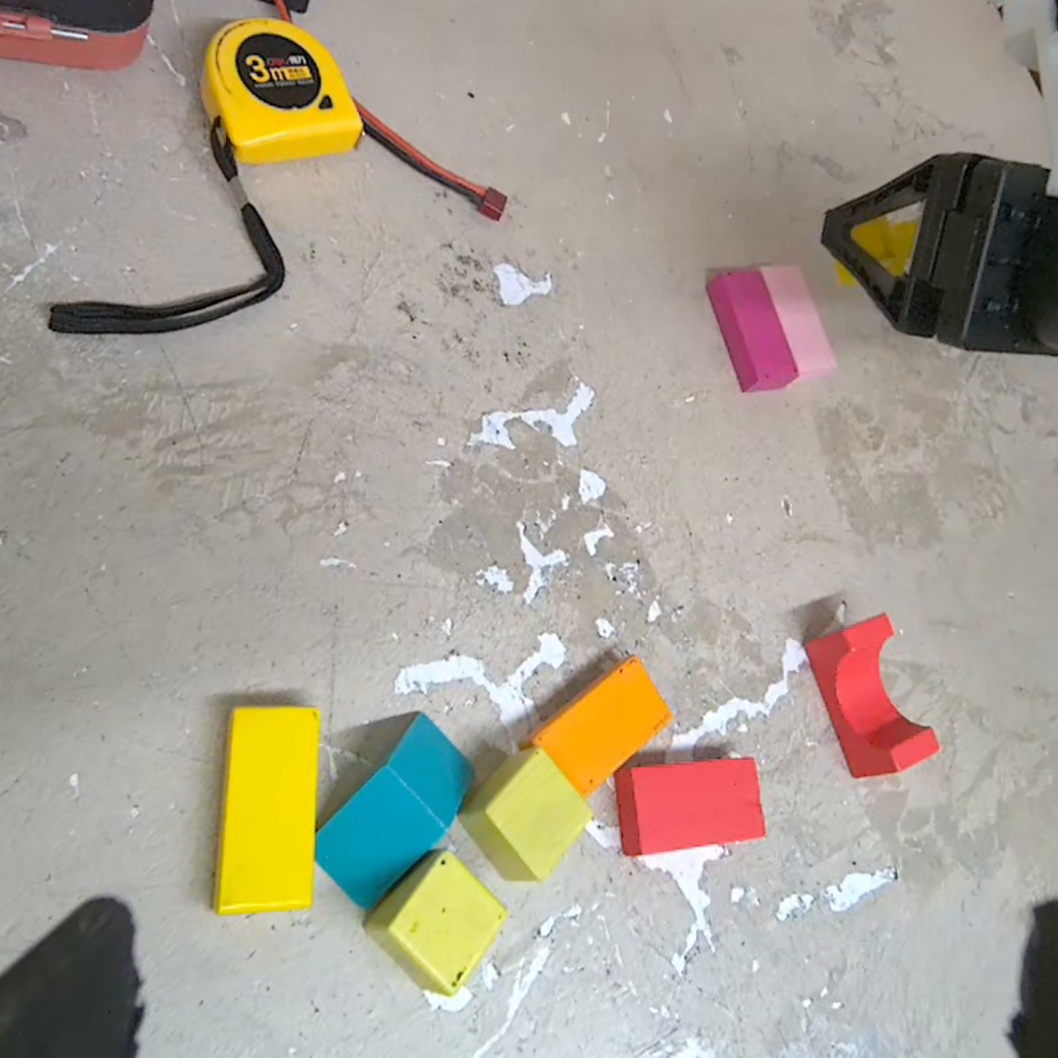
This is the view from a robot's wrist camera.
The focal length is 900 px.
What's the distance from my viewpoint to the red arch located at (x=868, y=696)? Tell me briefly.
41.7 centimetres from the camera.

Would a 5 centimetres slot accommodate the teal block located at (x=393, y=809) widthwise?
yes

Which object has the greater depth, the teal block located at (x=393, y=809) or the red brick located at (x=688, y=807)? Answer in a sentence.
My answer is the red brick.

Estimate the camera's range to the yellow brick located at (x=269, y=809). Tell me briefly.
Approximately 28.5 centimetres.

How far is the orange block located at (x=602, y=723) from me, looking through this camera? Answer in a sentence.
Its depth is about 34.7 centimetres.

